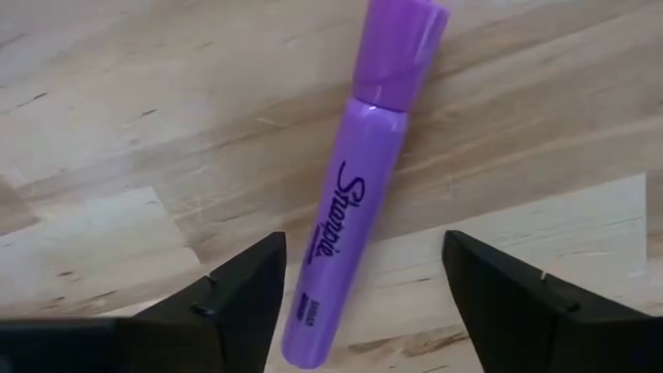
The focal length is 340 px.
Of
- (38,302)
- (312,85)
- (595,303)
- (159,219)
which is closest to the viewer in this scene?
(595,303)

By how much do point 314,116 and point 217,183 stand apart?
3.9 cm

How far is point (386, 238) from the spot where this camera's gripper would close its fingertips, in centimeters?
0.6

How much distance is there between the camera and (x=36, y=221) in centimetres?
12.2

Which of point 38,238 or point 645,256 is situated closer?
point 645,256

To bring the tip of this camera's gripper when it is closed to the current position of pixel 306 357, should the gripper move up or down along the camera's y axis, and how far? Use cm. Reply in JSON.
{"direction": "down", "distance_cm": 3.8}

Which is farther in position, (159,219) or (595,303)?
(159,219)

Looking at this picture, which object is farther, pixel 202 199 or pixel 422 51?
pixel 202 199

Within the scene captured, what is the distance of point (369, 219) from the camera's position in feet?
0.295

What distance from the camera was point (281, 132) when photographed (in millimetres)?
98

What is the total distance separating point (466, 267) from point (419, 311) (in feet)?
0.135

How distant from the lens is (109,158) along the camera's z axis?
107 millimetres

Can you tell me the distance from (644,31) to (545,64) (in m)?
0.021

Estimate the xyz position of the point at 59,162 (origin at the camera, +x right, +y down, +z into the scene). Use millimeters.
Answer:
(-92, -8, 110)

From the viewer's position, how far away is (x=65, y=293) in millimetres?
137

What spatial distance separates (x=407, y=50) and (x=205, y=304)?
0.065 metres

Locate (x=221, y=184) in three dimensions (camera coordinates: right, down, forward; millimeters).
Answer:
(-37, 0, 108)

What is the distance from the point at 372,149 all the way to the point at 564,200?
0.205 ft

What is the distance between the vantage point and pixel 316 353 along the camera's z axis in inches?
4.37

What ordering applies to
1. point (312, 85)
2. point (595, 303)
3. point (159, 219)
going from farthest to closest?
point (159, 219)
point (312, 85)
point (595, 303)

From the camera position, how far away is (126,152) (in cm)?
10.6

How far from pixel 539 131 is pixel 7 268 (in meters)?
0.198

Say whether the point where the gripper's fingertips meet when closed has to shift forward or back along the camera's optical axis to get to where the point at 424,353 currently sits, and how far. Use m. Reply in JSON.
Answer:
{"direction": "forward", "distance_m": 0.023}

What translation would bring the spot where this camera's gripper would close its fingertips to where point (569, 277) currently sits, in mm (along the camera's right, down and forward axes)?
(66, 11, 1)

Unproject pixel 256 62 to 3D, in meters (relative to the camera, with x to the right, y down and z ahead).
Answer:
(-0.022, -0.033, 0.090)

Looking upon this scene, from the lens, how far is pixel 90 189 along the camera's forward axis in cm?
11.3

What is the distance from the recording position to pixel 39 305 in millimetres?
142
